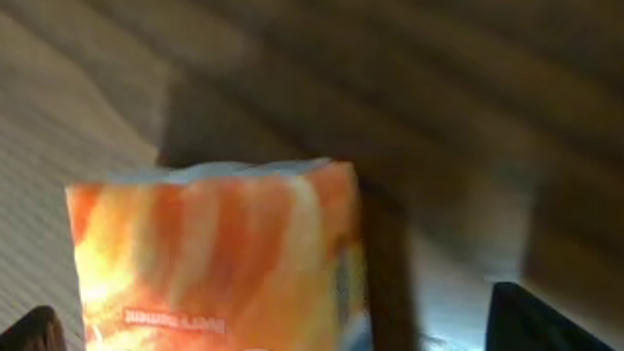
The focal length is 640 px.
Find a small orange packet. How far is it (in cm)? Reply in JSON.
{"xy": [217, 245], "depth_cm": 10.0}
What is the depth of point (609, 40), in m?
0.096
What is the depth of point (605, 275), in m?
0.098
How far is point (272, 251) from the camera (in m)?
0.096
